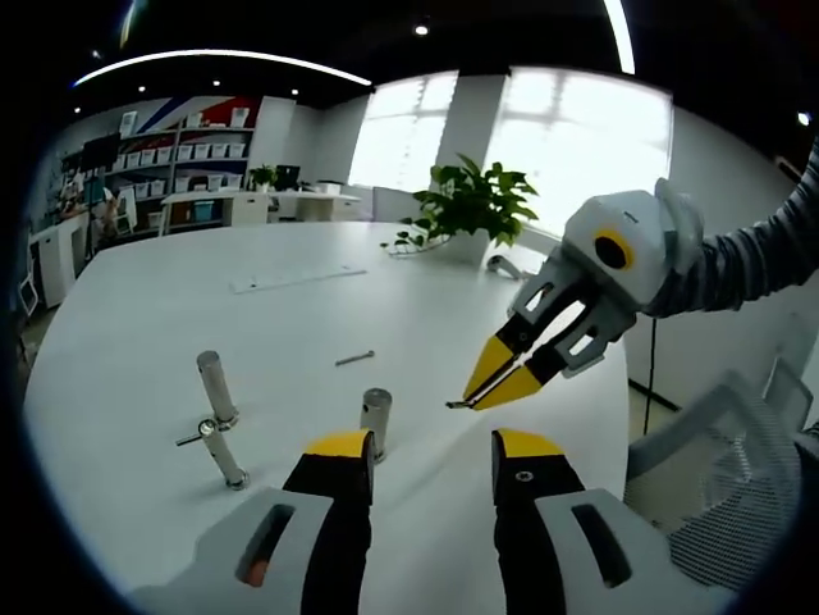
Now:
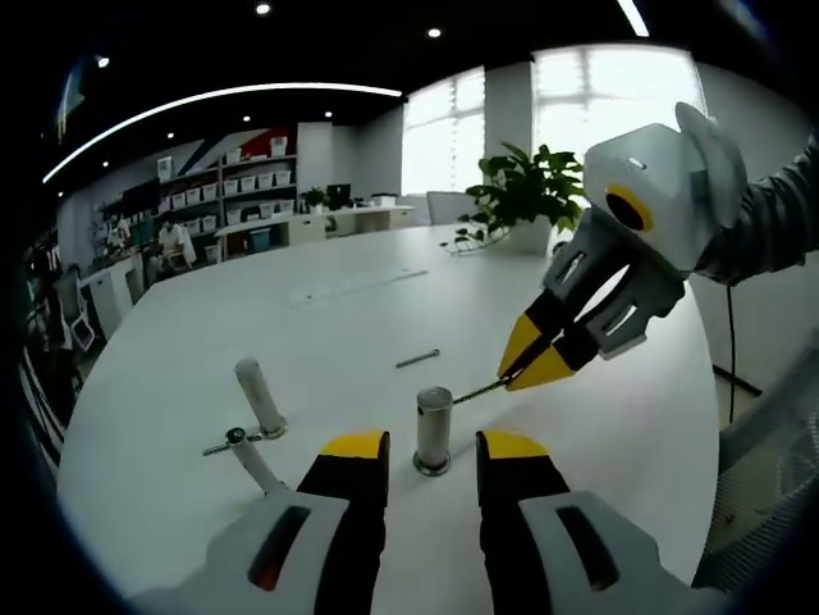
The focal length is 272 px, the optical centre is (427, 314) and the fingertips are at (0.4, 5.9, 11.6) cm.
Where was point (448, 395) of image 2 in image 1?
[388, 395]
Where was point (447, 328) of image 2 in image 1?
[382, 331]
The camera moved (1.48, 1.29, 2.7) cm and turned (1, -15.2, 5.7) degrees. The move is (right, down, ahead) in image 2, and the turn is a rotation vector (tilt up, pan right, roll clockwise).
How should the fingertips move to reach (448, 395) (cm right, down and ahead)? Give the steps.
In image 1: (388, 395)
Lens distortion: too large to triangulate
Estimated depth ~ 14.4 cm
Right of the camera = (x - centre x) * depth / focal length = (448 - 427) * 14.4 / 272 = 1.1 cm
Down from the camera = (y - centre y) * depth / focal length = (395 - 314) * 14.4 / 272 = 4.3 cm
From the fingertips = (right, down, depth) - fingertips = (1.1, 4.3, 14.4) - (0.4, 5.9, 11.6) = (0.7, -1.6, 2.8) cm
If I closed now, would that point be between the fingertips? no
